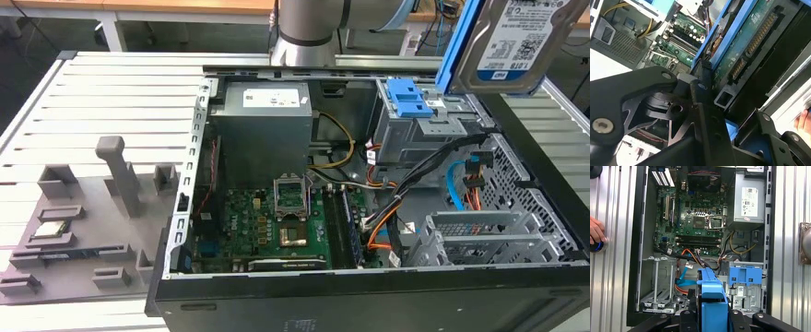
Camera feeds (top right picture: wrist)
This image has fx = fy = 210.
Query: Estimate the distance that separates the disk at (752, 41) and point (686, 111).
Result: 2.0in.
Query: How far away does the disk at (752, 41) sit from the point where this was shot?
Result: 4.5in.
Query: What's the depth to point (756, 162)?
Result: 3.4in.
Query: Of point (686, 111) and point (601, 108), which one is farther from the camera?
Result: Point (686, 111).
Query: How far is point (601, 108) to point (610, 60)?
Result: 12.7in.
Query: Where along the depth axis is point (717, 109), counting from the camera?
Result: 3.8in.
